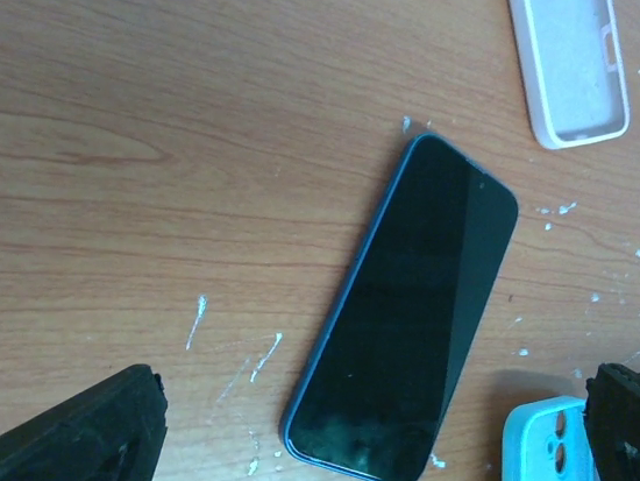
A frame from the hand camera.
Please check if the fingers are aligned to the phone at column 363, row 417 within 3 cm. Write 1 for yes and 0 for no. 0
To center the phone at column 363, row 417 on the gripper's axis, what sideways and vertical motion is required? left by 0.2 in / down by 3.1 in
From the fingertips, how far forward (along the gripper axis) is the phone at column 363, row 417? ~2.5 in
